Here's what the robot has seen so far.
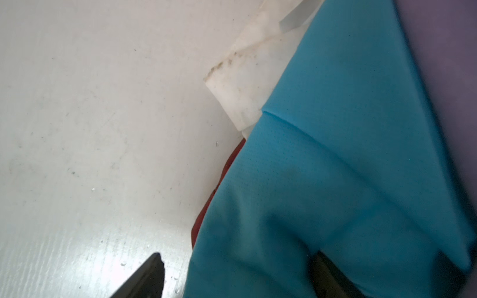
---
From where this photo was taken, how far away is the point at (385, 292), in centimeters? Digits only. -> 8.1
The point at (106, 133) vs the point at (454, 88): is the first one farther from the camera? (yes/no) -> Yes
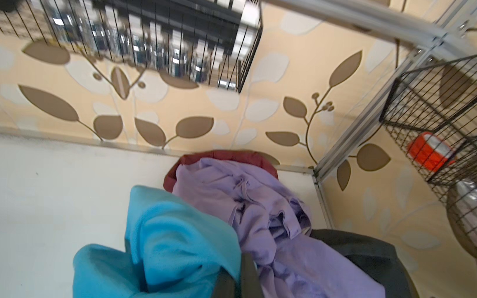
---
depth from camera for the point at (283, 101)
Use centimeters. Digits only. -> 48.5
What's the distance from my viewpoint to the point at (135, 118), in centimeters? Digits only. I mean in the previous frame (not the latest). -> 13.8
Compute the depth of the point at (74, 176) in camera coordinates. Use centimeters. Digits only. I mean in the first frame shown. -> 13.3
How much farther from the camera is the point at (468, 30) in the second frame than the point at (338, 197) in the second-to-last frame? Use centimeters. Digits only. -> 26.6
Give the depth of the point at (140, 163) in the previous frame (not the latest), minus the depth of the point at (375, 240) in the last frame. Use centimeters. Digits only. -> -15.8
